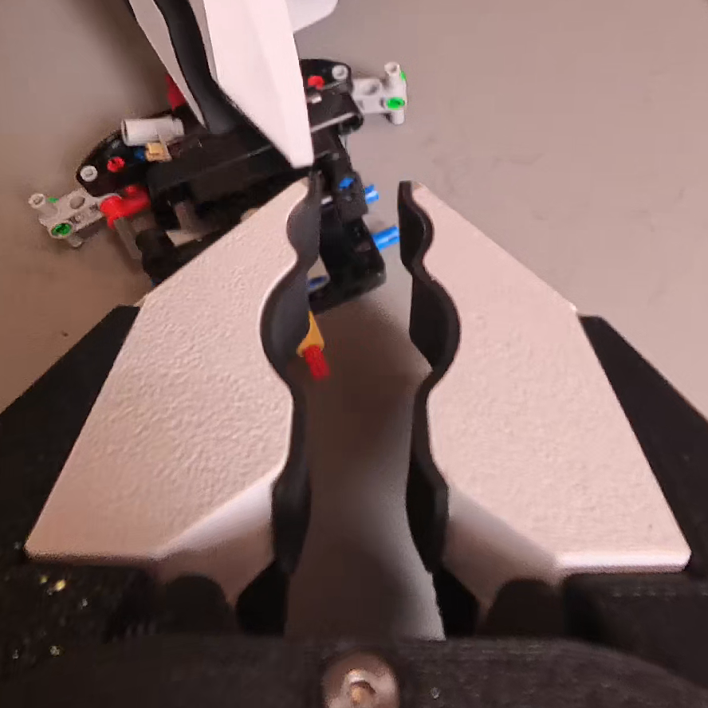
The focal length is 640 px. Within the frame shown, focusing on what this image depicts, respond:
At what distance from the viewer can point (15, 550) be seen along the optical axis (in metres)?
0.07

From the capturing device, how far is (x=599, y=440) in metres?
0.08

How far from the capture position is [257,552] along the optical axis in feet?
0.25

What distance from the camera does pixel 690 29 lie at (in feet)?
0.66

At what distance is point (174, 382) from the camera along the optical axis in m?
0.09

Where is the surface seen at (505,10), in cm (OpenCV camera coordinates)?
(5.6, -12.7, 21.7)

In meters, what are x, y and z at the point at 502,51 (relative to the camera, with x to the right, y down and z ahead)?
(0.052, -0.108, 0.210)

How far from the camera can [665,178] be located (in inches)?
7.33

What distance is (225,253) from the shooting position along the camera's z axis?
10.6cm

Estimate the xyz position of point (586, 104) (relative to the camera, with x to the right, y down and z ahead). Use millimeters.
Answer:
(76, -83, 199)

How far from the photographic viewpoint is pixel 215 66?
5.25 inches

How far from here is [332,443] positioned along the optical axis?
0.17 meters
